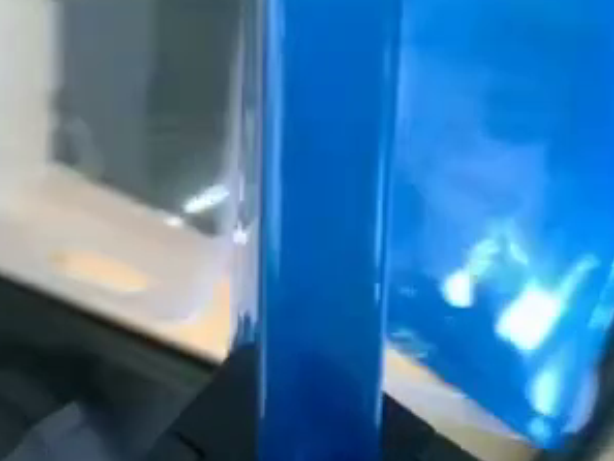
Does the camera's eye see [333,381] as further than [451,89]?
No

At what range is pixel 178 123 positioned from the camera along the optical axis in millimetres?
345

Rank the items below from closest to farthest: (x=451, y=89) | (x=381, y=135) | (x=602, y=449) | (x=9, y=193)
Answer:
(x=381, y=135) < (x=451, y=89) < (x=602, y=449) < (x=9, y=193)

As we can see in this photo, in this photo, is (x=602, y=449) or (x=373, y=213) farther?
(x=602, y=449)

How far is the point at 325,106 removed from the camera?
0.06 meters

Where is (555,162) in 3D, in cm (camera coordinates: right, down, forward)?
(8.2, -2.3, 23.9)

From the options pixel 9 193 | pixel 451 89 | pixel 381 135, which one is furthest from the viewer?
pixel 9 193

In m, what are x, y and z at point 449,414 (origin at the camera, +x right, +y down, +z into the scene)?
(0.071, 0.094, 0.349)

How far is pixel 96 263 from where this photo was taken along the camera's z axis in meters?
0.41

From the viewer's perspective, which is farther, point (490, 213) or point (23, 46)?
point (23, 46)

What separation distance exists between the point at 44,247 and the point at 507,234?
0.967ft

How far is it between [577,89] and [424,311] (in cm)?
9.9

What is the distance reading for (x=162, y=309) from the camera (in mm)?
411

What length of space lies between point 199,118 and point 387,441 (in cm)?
29.0

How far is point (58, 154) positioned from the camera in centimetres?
38.1

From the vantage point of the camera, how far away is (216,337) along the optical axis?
40.7cm

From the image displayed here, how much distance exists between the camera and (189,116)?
1.118ft

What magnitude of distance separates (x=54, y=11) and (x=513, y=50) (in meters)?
0.23

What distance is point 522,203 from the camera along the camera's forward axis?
0.25 meters

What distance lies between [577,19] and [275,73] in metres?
0.19

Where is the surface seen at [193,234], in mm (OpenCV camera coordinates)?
(-66, 3, 377)

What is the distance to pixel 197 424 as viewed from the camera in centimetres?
6.9

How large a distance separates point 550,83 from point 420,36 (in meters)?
0.04
